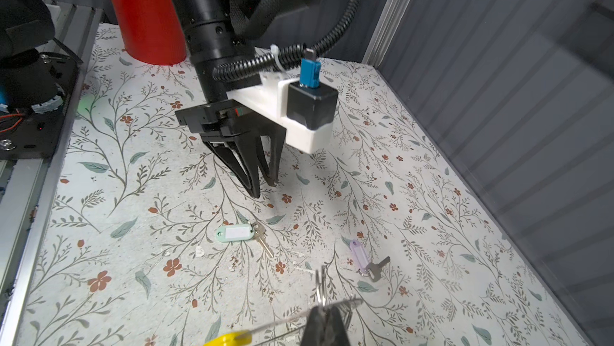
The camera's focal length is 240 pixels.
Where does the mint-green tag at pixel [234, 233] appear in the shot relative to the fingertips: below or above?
Above
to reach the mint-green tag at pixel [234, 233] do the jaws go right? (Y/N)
N
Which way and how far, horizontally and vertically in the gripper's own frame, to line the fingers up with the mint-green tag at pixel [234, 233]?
Left 11.7 centimeters, then down 10.7 centimeters
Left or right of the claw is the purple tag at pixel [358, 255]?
Right
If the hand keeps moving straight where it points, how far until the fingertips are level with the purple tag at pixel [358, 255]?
Approximately 21.0 centimeters
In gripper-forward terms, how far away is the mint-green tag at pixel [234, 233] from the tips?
Approximately 19.3 centimeters
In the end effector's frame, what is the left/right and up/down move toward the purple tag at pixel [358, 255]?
Right 5.2 centimeters, then down 15.9 centimeters
